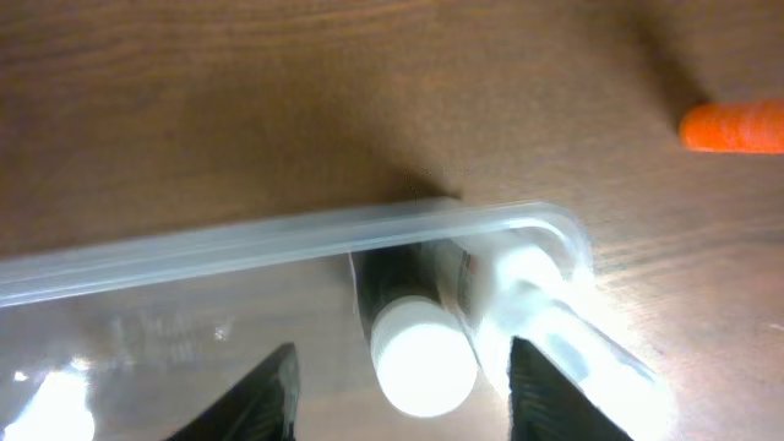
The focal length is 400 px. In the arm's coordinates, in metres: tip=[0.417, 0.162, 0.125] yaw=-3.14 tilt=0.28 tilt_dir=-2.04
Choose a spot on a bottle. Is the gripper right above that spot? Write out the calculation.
Bottle: at (420, 348)
Spot straight below the gripper: (375, 312)
Error right in the image ≈ 0.012 m
Error up in the image ≈ -0.007 m
Image right, in the arm's axes = (cos(yaw), sin(yaw)) = (cos(-3.14), sin(-3.14)) = (-1.000, -0.002)
Image up, in the arm's axes = (-sin(yaw), cos(yaw)) = (0.002, -1.000)
Move = error right × image right + error up × image up = 0.012 × (-1.000, -0.002) + (-0.007) × (0.002, -1.000) = (-0.012, 0.007) m
Target = tip + move = (0.417, 0.162) + (-0.012, 0.007) = (0.405, 0.169) m
Length of the move = √((-0.012)² + 0.007²) = 0.014 m
Lined up (within 0.02 m)? 0.014 < 0.02, so yes
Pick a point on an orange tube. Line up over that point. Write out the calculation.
Orange tube: at (723, 128)
Spot straight below the gripper: (375, 312)
Error right in the image ≈ 0.194 m
Error up in the image ≈ 0.064 m
Image right, in the arm's axes = (cos(yaw), sin(yaw)) = (cos(-3.14), sin(-3.14)) = (-1.000, -0.002)
Image up, in the arm's axes = (-sin(yaw), cos(yaw)) = (0.002, -1.000)
Move = error right × image right + error up × image up = 0.194 × (-1.000, -0.002) + 0.064 × (0.002, -1.000) = (-0.194, -0.064) m
Target = tip + move = (0.417, 0.162) + (-0.194, -0.064) = (0.223, 0.098) m
Length of the move = √((-0.194)² + (-0.064)²) = 0.204 m
Lined up already (within 0.02 m)? 0.204 ≥ 0.02, so no
